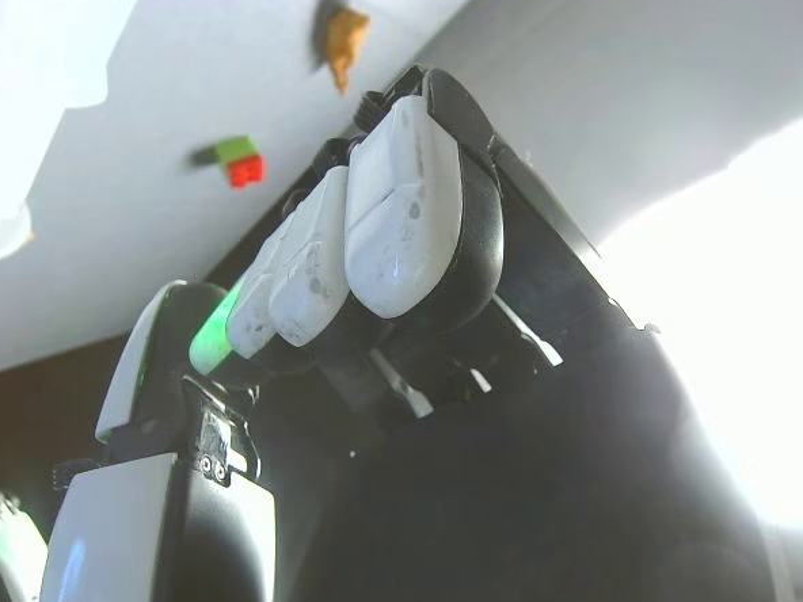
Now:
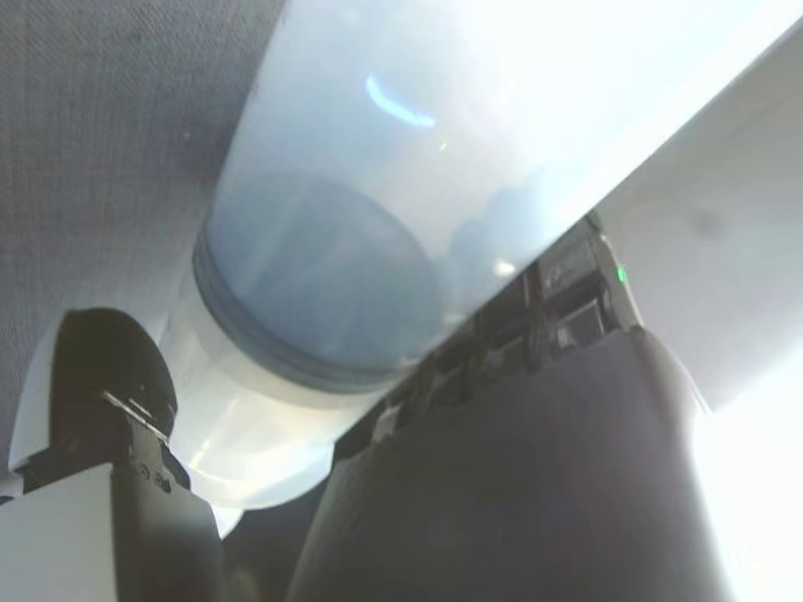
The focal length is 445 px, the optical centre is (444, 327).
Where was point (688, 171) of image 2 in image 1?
[509, 58]
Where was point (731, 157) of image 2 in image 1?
[542, 46]
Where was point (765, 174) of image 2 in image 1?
[568, 63]
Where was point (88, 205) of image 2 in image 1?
out of view
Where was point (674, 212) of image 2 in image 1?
[498, 99]
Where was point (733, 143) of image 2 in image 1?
[544, 31]
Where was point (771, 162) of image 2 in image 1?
[572, 51]
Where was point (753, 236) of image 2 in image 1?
[558, 124]
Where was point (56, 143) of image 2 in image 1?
out of view
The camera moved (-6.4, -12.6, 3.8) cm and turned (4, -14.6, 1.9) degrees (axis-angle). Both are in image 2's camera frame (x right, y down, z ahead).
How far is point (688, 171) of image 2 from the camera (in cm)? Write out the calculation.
Match in image 1: (509, 58)
Lens distortion: small
Without the rotation = (509, 58) rotated by (-4, 14.6, -1.9) degrees = (618, 78)
Disparity in y = 78 − 171 = -93 px
Pixels from centre = 78 − 327 = -249 px
Depth = (focal length × move down − pixels from centre × move ahead) / disparity = (445 × (-12.6) − (-249) × 3.8) / (-93) = (-5607 − (-946.2)) / (-93) = -4660.8 / (-93) = 50.1 cm
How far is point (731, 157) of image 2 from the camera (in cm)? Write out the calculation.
Match in image 1: (542, 46)
Lens distortion: small
Without the rotation = (542, 46) rotated by (-4, 14.6, -1.9) degrees = (654, 60)
Disparity in y = 60 − 157 = -97 px
Pixels from centre = 60 − 327 = -267 px
Depth = (focal length × move down − pixels from centre × move ahead) / disparity = (445 × (-12.6) − (-267) × 3.8) / (-97) = (-5607 − (-1014.6)) / (-97) = -4592.4 / (-97) = 47.3 cm
